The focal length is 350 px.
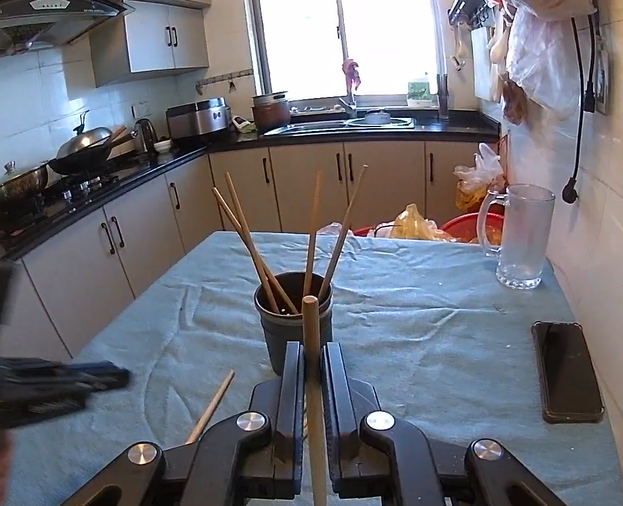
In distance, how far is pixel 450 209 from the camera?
1.50m

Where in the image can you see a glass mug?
[520,236]

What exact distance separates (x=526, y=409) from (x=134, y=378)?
0.47m

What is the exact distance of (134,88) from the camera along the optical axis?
5.788 ft

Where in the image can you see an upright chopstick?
(312, 380)

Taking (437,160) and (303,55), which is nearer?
(437,160)

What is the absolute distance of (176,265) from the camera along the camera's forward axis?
65.1 centimetres

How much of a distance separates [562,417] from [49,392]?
441 millimetres

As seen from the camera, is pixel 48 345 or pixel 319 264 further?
pixel 48 345

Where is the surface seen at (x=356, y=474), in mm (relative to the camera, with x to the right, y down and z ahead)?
(10, 47, 63)

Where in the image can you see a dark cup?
(293, 318)

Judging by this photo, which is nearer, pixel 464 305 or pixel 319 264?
pixel 464 305

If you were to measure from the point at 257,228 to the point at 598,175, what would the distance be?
161.9 cm

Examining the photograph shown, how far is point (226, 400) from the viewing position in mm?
356

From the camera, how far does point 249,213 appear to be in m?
1.83

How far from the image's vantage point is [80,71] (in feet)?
4.45

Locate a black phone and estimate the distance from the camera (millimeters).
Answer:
(565, 372), 308 millimeters

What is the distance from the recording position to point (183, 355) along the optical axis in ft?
1.39

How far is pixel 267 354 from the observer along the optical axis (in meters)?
0.42

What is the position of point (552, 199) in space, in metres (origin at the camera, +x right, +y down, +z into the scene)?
(0.347, -0.079, 0.410)

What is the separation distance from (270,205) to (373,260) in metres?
1.24
